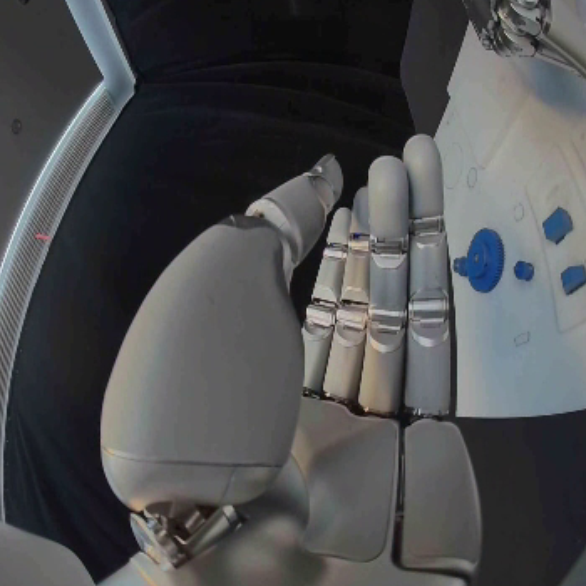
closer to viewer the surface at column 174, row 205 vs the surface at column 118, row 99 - The surface at column 174, row 205.
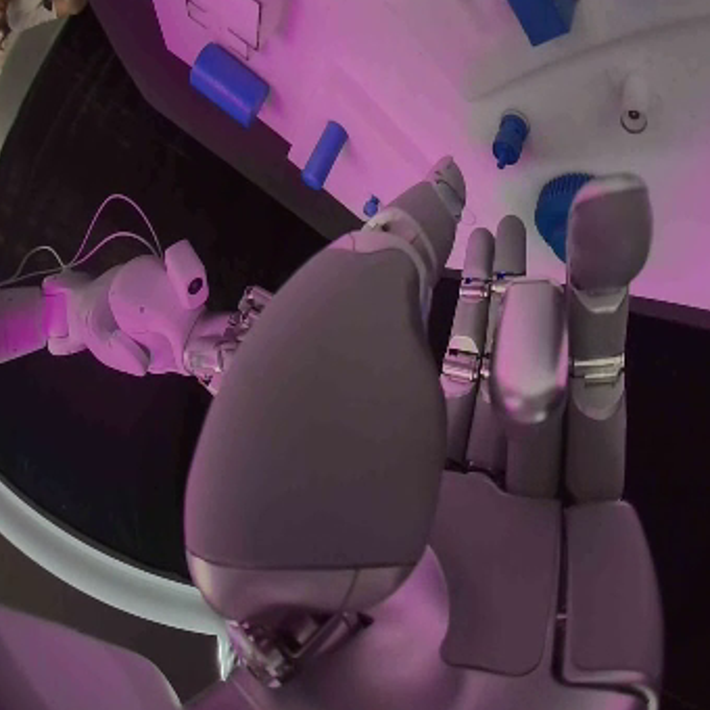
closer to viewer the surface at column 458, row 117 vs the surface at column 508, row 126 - The surface at column 508, row 126.
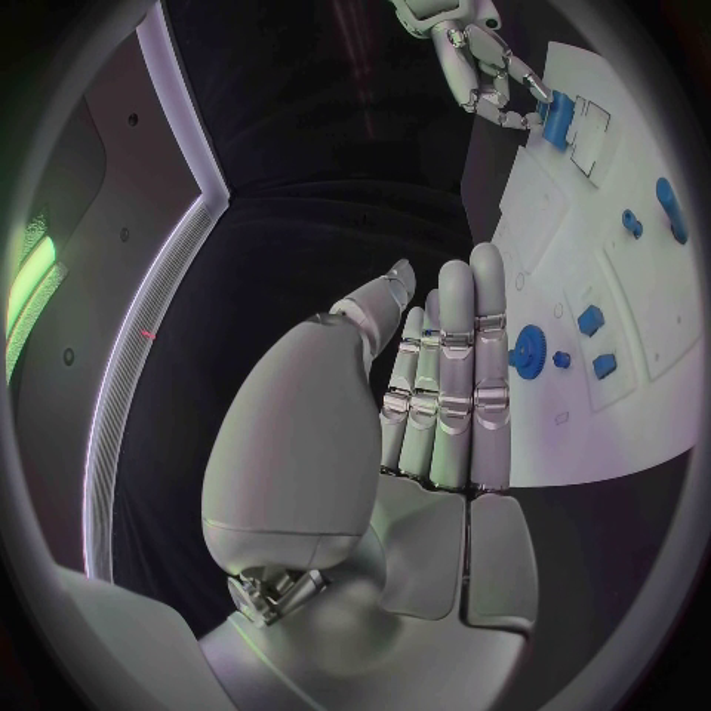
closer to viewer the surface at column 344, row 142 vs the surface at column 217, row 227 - The surface at column 344, row 142.
